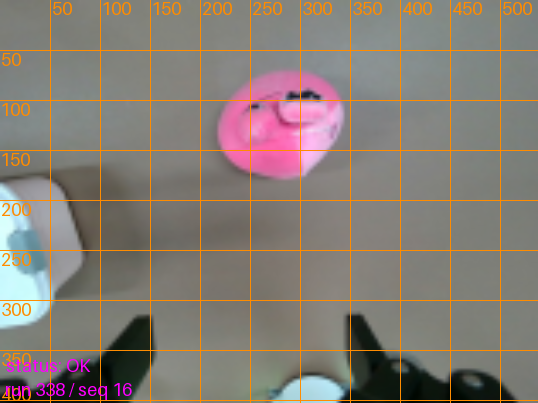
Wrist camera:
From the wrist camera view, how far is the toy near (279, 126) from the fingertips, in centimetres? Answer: 28.0
